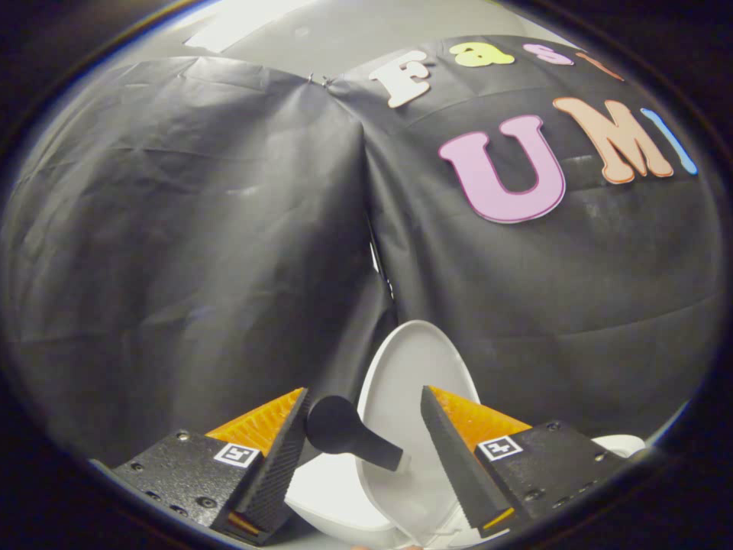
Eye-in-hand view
Input: Which one is less deep in the scene, the black cloth wall located at <179, 228> or the surface at <391, 265>?
Output: the black cloth wall located at <179, 228>
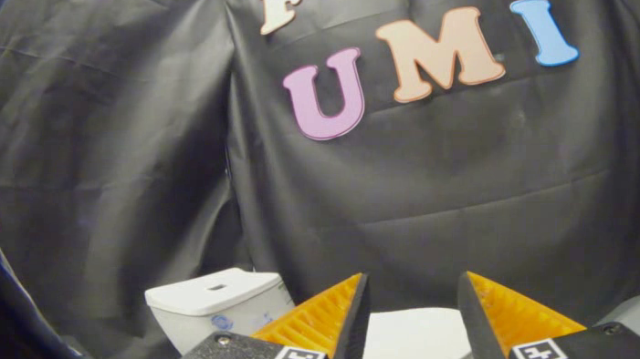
Input: Which one is less deep in the scene, the surface at <194, 252> or the tank located at <218, 305>?
Output: the tank located at <218, 305>
